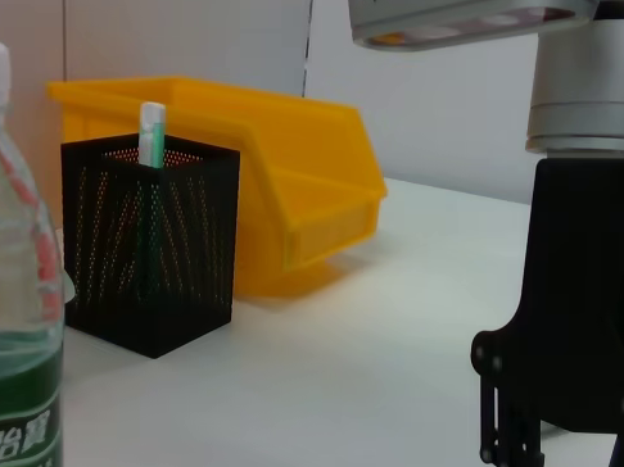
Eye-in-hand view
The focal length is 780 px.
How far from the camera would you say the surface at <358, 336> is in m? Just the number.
0.491
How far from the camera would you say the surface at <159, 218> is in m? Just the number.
0.412
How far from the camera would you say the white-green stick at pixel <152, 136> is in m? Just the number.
0.465
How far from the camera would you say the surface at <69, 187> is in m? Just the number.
0.437
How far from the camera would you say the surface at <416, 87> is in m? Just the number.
0.918
